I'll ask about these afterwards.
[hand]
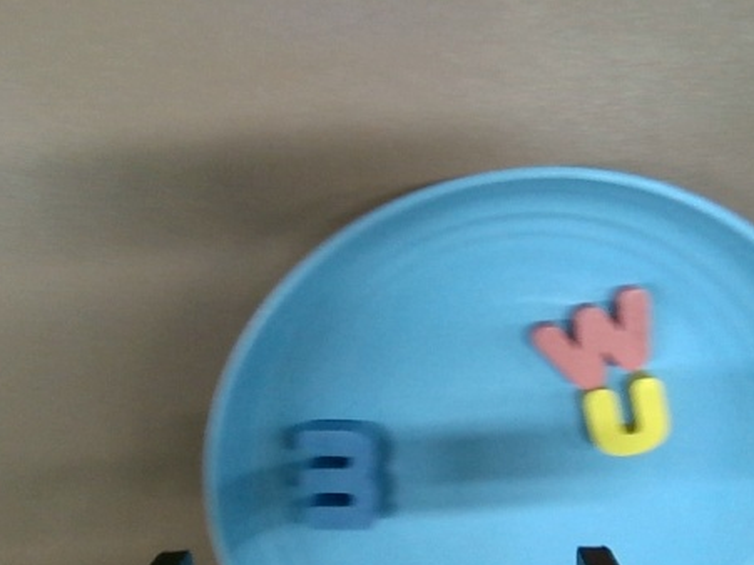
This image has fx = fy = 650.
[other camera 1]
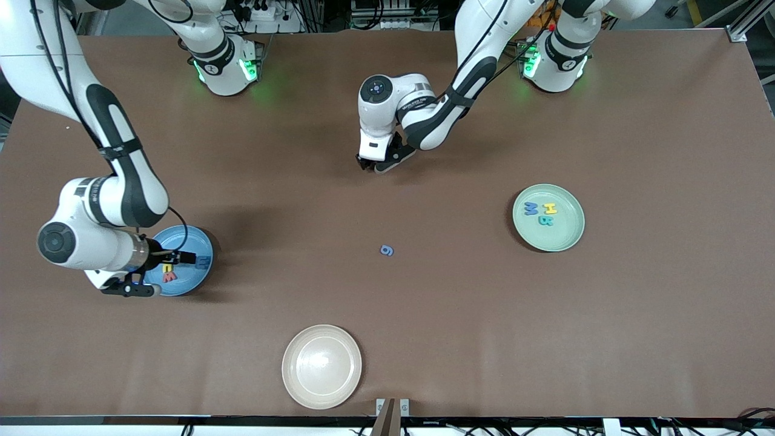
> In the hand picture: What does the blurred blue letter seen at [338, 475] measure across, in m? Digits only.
0.026
